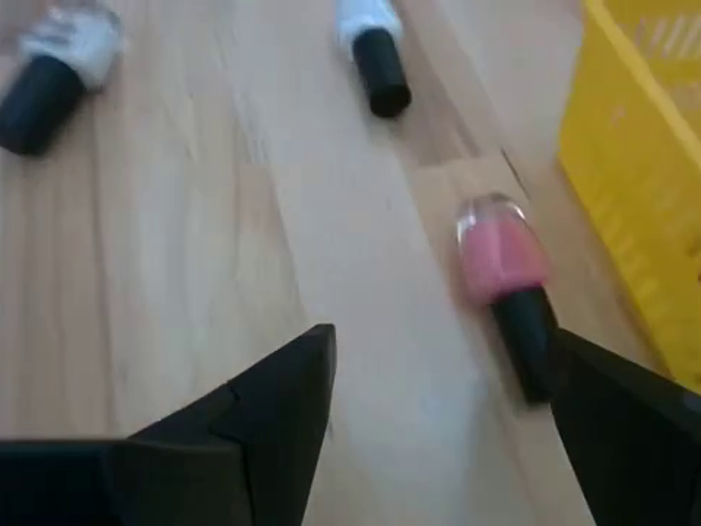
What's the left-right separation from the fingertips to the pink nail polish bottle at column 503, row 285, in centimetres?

It comes to 2.0 cm right.

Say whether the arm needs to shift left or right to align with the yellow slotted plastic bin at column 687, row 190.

The answer is right.

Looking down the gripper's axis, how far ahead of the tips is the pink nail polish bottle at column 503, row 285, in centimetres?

2.9 cm from the fingertips.

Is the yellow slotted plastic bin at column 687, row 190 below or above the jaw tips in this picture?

In the picture, the yellow slotted plastic bin at column 687, row 190 is above the jaw tips.

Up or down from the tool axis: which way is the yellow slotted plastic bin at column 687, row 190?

You'd move up.

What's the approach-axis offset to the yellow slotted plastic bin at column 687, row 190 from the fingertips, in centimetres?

I'd say 1.5 cm.

